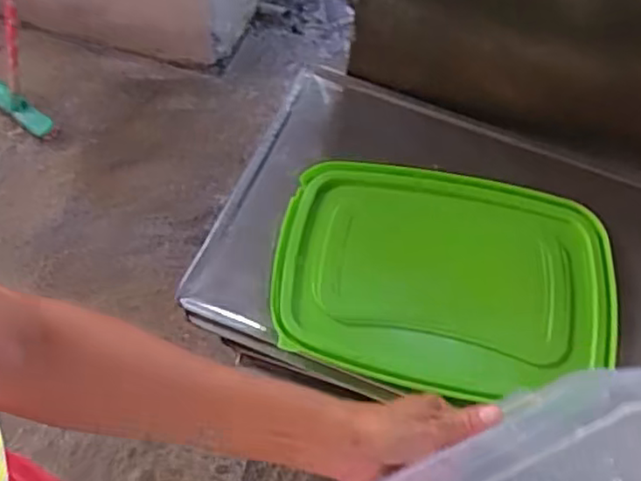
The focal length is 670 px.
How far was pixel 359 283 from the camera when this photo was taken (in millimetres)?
635

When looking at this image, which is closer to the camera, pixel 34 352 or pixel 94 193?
pixel 34 352

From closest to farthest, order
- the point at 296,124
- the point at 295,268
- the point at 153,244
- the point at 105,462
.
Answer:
the point at 295,268 → the point at 296,124 → the point at 105,462 → the point at 153,244

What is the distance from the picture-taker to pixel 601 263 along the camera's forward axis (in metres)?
0.681

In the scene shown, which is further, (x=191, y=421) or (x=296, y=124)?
(x=296, y=124)

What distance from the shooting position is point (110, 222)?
1480 millimetres

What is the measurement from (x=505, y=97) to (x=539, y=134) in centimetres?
6.5

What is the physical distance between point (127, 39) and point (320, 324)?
128.0cm

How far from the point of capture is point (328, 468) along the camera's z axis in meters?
0.440

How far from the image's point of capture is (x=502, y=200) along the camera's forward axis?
2.278 feet

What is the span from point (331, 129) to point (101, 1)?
108.6 centimetres

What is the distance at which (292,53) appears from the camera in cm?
176.5

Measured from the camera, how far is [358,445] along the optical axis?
429 millimetres

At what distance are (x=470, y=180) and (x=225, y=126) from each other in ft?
3.423

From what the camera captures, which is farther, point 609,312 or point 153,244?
point 153,244

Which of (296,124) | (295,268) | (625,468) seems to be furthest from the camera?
(296,124)

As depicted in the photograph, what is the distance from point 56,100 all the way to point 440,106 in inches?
47.92

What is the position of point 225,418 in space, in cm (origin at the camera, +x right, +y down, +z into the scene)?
(-6.1, 11.4, 43.0)

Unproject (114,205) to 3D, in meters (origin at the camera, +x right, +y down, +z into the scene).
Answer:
(-0.458, -0.079, 1.496)

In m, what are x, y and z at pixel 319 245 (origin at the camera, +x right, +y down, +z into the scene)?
(-0.001, 0.005, 0.650)

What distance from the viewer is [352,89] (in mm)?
752

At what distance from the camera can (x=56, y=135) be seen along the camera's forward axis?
5.058ft

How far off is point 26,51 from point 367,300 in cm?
144.2
